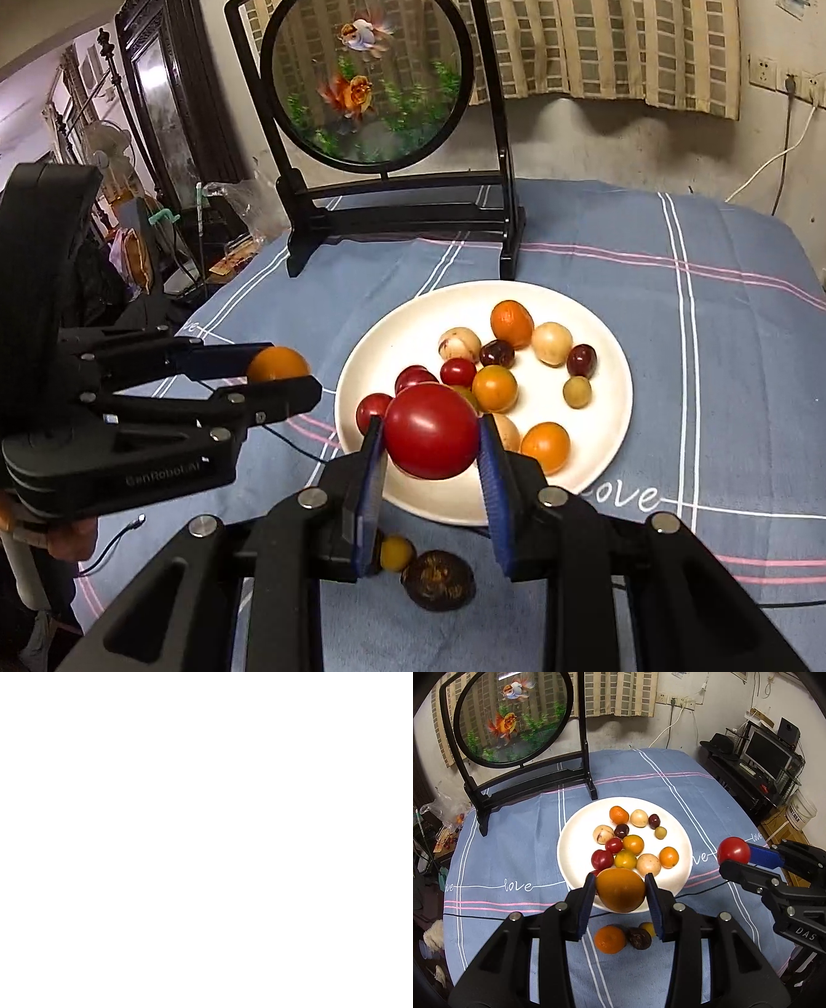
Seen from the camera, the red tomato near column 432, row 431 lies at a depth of 11cm.
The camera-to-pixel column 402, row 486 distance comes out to 27cm.
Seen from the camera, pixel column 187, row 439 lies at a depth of 10cm.
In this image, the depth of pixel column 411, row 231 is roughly 53cm.
